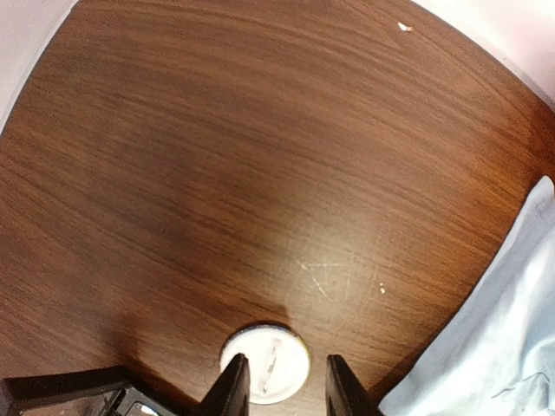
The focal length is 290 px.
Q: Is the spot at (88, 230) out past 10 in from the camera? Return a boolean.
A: False
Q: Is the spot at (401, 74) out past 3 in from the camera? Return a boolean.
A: True
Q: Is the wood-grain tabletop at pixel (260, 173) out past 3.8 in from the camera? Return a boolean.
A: True
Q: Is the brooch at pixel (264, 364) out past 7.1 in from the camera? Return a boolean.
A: False
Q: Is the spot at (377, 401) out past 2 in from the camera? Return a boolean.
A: True
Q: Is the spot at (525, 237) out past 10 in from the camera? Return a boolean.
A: False
